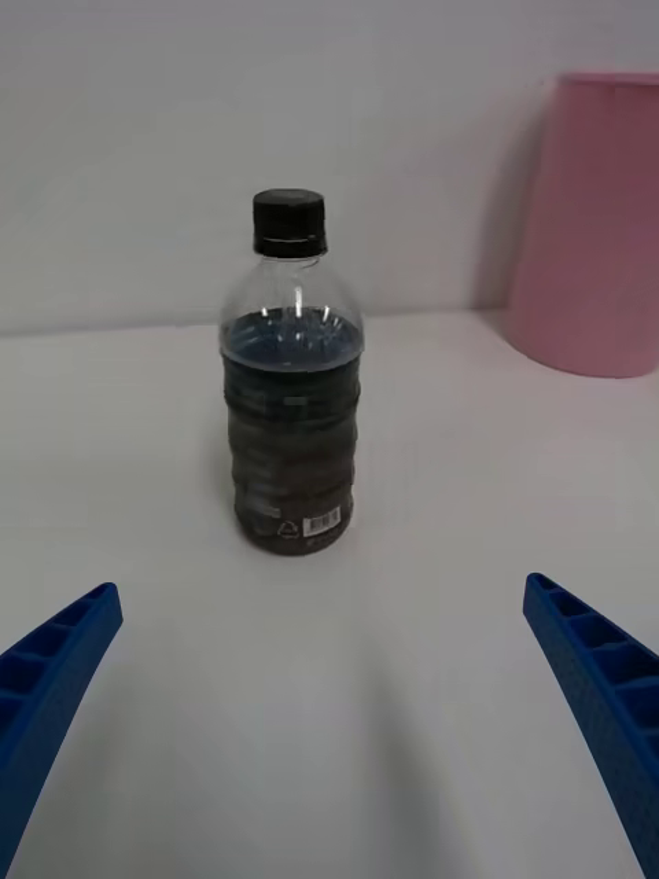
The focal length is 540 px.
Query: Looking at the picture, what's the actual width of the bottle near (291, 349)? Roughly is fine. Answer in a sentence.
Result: I'd put it at 6 centimeters.
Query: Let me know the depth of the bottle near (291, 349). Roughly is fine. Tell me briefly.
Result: Roughly 23 centimeters from the viewpoint.
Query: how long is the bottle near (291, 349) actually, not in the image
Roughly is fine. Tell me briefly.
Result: 18 centimeters.
